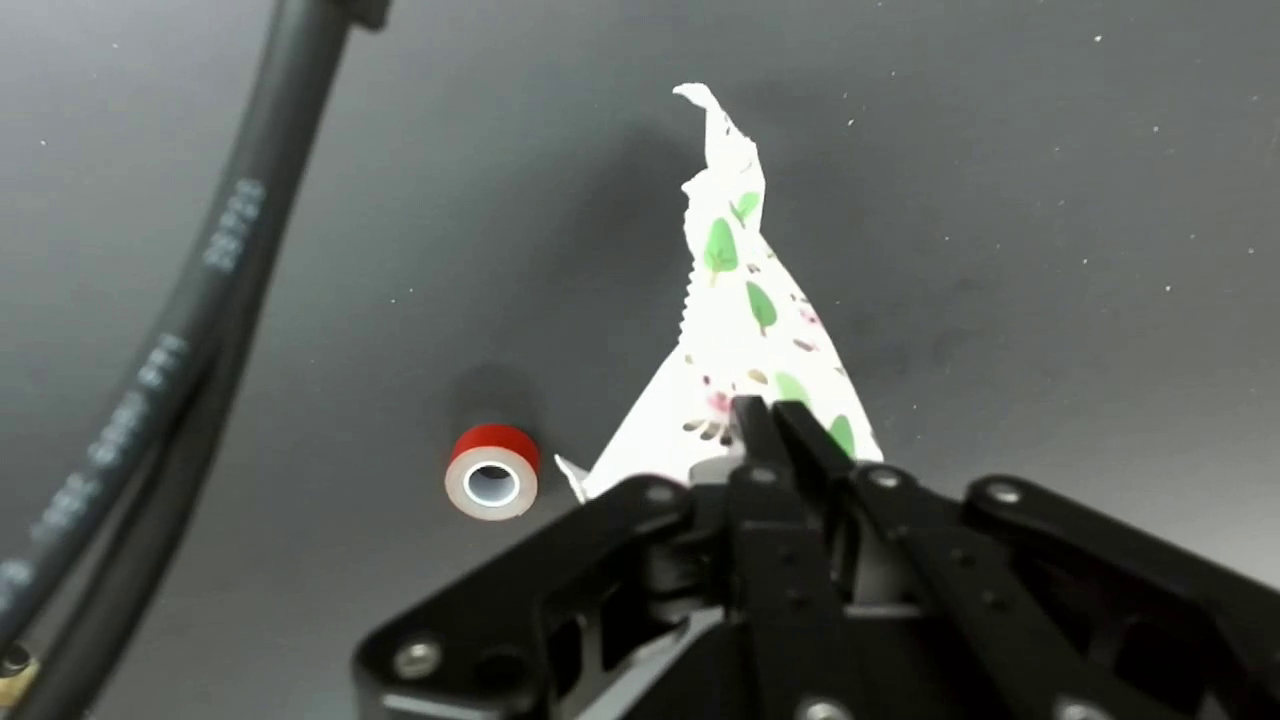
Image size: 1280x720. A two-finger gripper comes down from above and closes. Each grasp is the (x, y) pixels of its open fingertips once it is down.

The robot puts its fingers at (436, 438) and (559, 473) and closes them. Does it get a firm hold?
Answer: Yes

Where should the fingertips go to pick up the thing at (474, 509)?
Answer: [[433, 454], [556, 473]]

